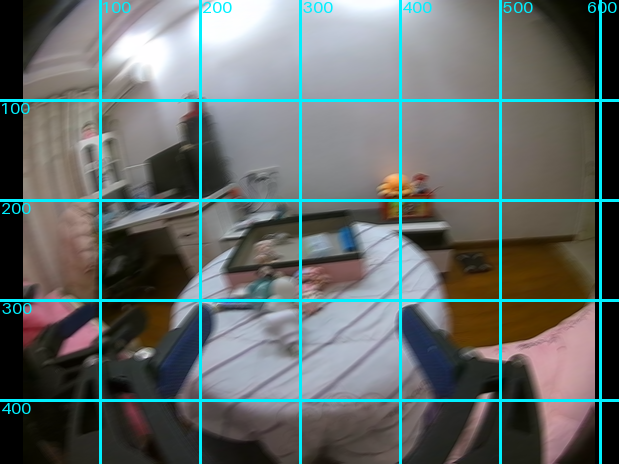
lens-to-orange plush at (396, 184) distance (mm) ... 1231
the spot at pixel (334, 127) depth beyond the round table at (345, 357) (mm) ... 1052
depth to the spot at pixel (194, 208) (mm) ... 1215
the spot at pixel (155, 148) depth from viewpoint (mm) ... 1616
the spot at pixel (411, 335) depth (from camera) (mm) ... 89
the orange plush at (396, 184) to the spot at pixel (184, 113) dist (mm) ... 1530
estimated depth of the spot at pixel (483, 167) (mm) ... 1179
